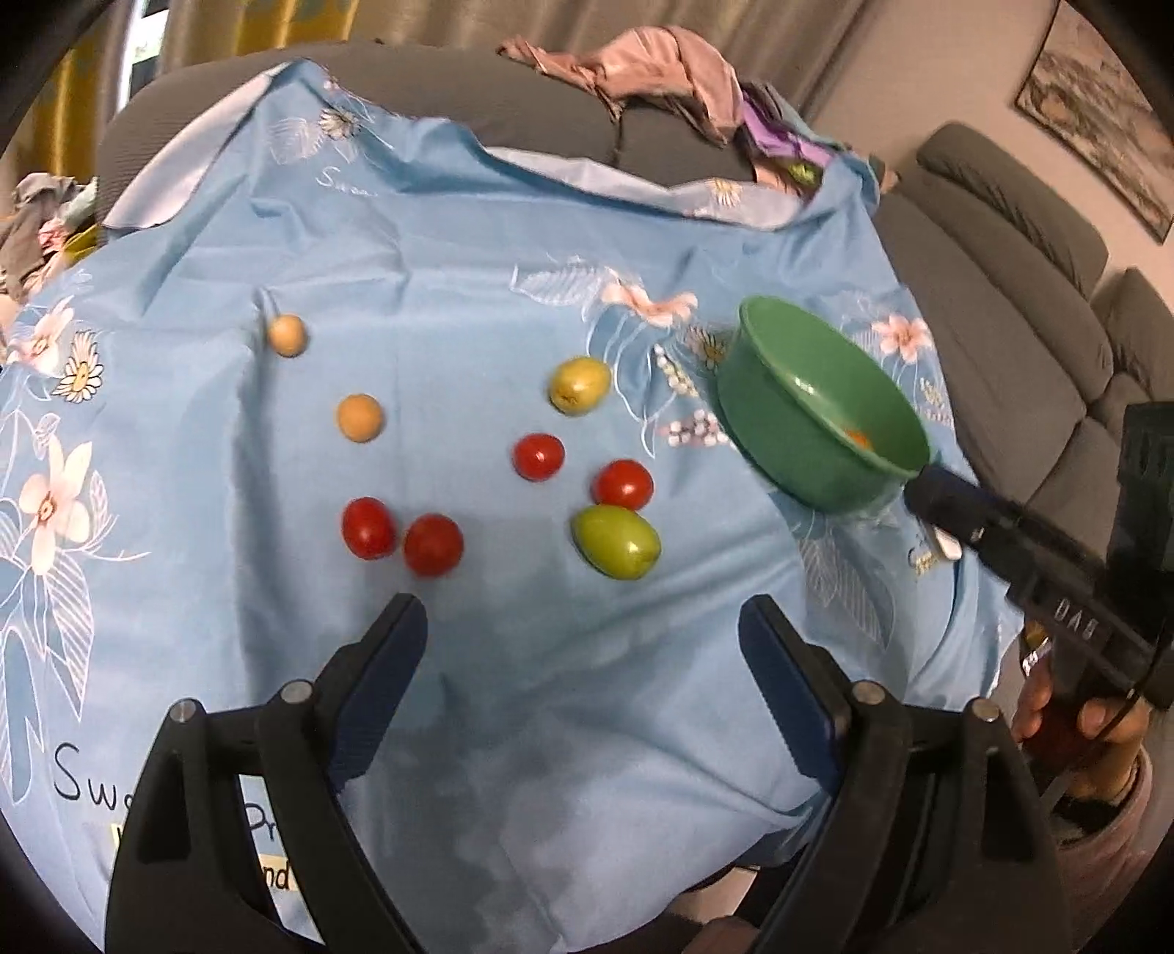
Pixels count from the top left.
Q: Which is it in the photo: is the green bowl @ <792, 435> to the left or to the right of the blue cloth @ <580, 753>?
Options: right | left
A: right
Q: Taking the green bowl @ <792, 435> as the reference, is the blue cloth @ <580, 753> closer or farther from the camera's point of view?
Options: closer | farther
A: closer
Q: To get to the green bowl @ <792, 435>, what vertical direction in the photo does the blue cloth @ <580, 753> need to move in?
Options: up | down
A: up
